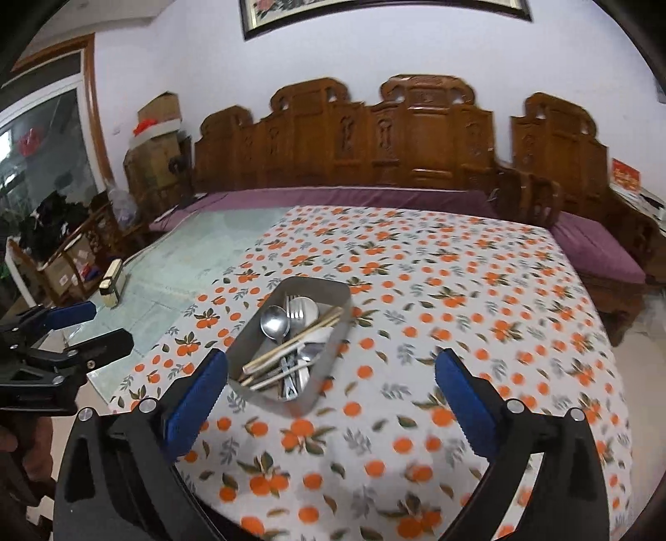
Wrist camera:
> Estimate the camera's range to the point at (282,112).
Roughly 134.8 cm from the viewpoint.
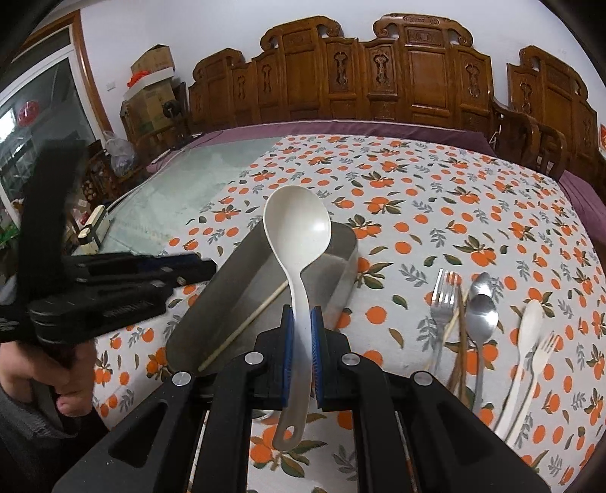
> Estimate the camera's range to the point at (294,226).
Roughly 17.0 cm from the viewpoint.
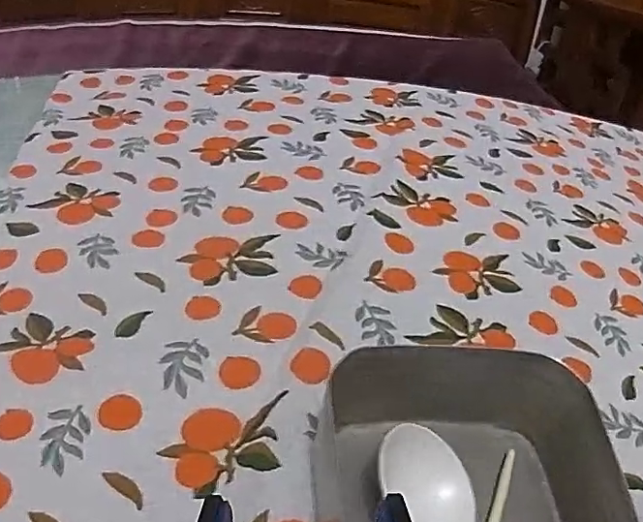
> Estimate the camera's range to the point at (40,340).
Roughly 29.7 cm from the viewpoint.
